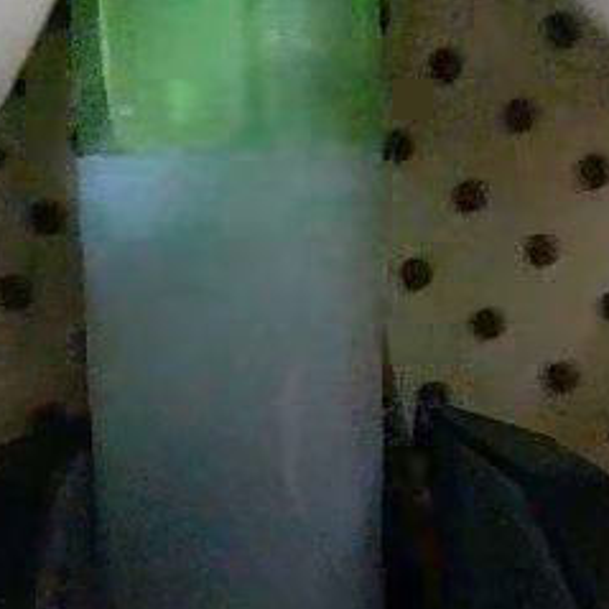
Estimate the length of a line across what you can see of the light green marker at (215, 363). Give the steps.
True size ~ 2.6 cm
Endpoints: (88, 362), (383, 366)
Size in the image = sqrt((383 - 88)**2 + (366 - 362)**2) = 295 px
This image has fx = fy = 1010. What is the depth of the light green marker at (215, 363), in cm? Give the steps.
Distance = focal length * true size / size in the image = 1010 * 2.6 / 295 = 8.9 cm
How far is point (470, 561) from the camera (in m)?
0.086
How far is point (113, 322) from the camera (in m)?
0.086
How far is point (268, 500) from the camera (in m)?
0.085
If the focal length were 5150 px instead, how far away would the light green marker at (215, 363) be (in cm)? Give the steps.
Distance = focal length * true size / size in the image = 5150 * 2.6 / 295 = 45.4 cm
